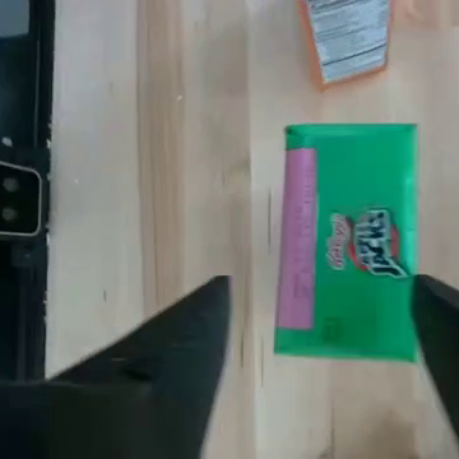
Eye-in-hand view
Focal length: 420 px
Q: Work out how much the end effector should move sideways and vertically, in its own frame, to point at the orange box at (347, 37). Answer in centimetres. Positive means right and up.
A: 1.6, 7.2
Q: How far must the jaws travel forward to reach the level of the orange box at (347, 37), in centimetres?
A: 12.4
